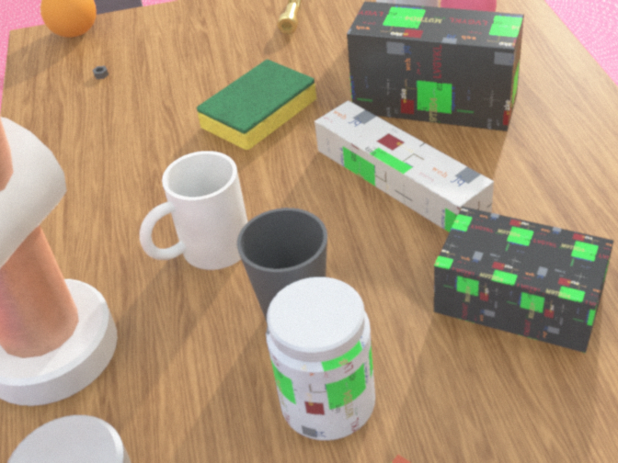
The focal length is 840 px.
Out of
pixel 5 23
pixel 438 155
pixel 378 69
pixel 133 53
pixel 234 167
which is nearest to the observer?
pixel 234 167

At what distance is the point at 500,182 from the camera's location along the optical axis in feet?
2.675

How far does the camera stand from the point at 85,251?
80.3 centimetres

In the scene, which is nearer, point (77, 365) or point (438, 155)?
point (77, 365)

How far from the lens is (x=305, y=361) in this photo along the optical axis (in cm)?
56.1

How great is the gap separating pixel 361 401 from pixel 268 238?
0.527 ft

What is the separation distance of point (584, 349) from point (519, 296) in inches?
2.76

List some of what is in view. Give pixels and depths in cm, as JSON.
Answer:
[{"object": "box", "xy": [521, 277], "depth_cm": 64.5}, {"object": "cup", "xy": [280, 250], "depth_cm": 70.0}, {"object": "sponge", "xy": [257, 104], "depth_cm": 90.1}]

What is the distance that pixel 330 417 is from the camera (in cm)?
60.1

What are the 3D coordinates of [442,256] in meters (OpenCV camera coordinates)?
(0.108, 0.020, 0.670)

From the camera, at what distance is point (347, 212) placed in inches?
31.73

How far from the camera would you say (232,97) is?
0.914 metres

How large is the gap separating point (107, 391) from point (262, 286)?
158 mm

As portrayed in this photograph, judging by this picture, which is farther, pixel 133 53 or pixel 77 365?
pixel 133 53

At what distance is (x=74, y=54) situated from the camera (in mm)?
1067

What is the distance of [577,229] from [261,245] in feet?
0.964

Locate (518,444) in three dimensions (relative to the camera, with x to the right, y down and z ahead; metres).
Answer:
(0.153, 0.156, 0.609)

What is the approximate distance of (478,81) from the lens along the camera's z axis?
2.752ft
